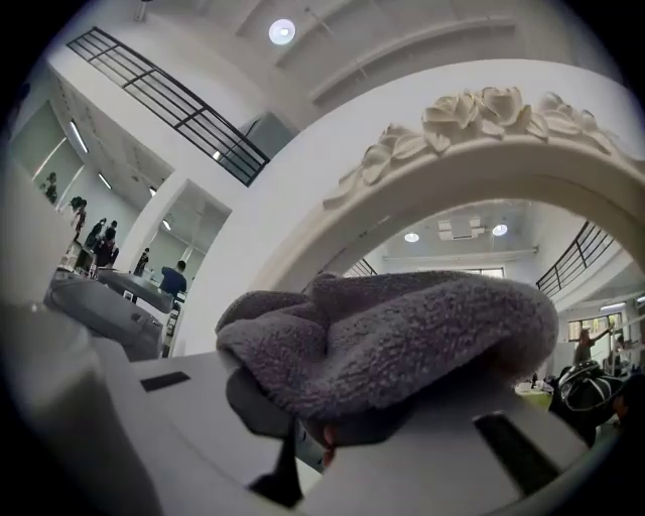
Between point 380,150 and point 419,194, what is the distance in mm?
51

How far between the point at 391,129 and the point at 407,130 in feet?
0.047

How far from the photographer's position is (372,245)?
150 millimetres

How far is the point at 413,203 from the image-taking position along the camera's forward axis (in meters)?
0.117

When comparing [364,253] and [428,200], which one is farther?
[364,253]

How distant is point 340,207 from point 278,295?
3.55 inches

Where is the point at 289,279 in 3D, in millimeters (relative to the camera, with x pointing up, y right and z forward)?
(-21, -34, 142)

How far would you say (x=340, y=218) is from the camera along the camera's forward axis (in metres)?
0.128

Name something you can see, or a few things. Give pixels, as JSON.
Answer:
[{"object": "cloth", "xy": [403, 333]}]

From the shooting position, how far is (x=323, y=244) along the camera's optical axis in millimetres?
137

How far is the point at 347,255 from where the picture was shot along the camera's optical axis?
0.494 feet

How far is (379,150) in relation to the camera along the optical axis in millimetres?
114

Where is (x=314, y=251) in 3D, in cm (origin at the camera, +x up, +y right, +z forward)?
(0.5, -0.9, 13.8)

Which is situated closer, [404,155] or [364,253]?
[404,155]

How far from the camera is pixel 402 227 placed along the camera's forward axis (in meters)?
0.140

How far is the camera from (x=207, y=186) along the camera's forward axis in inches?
63.63

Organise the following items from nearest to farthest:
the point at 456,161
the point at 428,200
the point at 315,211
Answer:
the point at 456,161 < the point at 428,200 < the point at 315,211

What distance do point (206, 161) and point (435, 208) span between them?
8.563 ft
